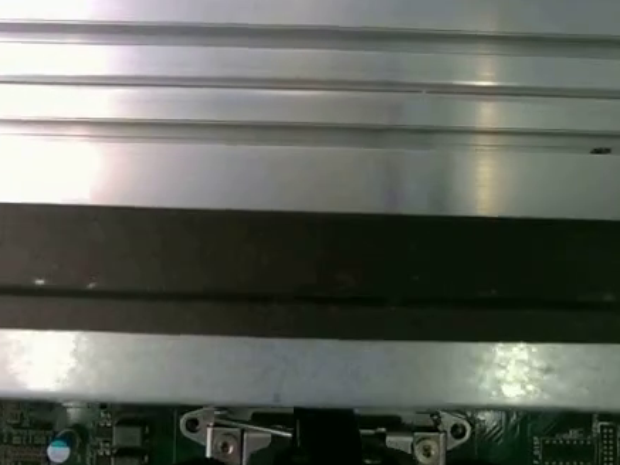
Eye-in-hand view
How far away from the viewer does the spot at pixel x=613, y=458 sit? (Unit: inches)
8.2 inches
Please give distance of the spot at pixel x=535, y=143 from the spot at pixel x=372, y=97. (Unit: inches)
2.8 inches
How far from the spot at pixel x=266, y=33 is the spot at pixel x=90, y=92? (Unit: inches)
3.0 inches
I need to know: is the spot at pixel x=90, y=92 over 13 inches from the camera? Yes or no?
no
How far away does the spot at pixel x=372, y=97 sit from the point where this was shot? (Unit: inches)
9.1 inches
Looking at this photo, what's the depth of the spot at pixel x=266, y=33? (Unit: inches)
8.9 inches
